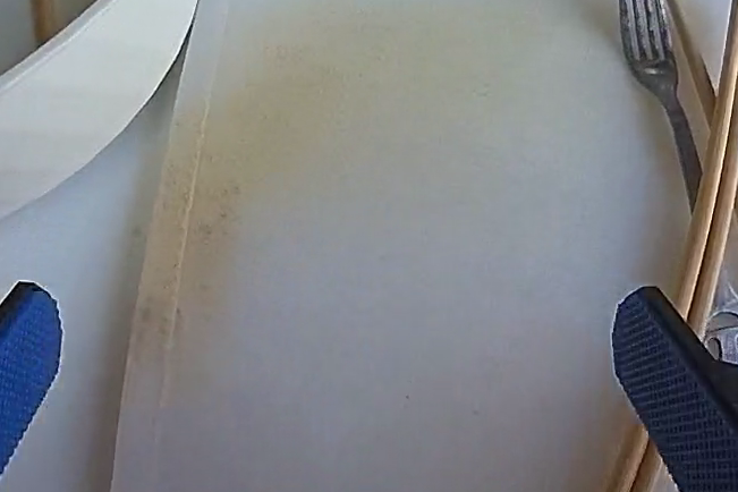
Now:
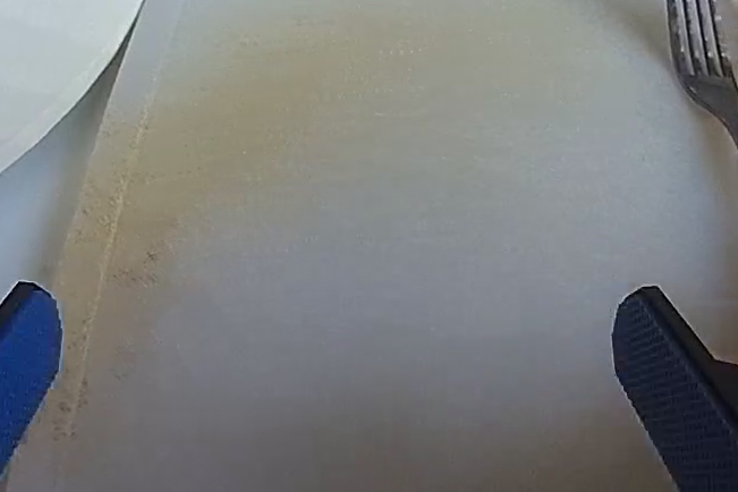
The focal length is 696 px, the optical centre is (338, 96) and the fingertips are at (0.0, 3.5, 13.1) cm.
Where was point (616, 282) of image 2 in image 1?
[578, 242]
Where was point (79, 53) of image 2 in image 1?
[152, 60]
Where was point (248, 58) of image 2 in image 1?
[284, 57]
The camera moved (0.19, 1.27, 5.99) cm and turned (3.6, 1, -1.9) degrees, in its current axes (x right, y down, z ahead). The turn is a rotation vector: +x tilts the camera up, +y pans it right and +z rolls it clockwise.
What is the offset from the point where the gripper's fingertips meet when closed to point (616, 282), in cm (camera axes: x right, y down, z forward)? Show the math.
In image 1: (578, 242)
Lens distortion: too large to triangulate
Depth by eye ≈ 16.1 cm
Right of the camera ≈ 7.0 cm
Down from the camera ≈ 4.7 cm
From the fingertips = (right, down, depth) − fingertips = (7.0, 4.7, 16.1) − (0.0, 3.5, 13.1) = (7.0, 1.2, 3.0) cm
If I closed now, would that point be between the fingertips? no
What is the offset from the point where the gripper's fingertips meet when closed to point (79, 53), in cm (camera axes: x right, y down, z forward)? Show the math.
In image 1: (152, 60)
Lens distortion: too large to triangulate
Depth by eye ≈ 18.9 cm
Right of the camera ≈ -7.4 cm
Down from the camera ≈ -1.2 cm
From the fingertips = (right, down, depth) − fingertips = (-7.4, -1.2, 18.9) − (0.0, 3.5, 13.1) = (-7.4, -4.7, 5.8) cm
If I closed now, would that point be between the fingertips? no
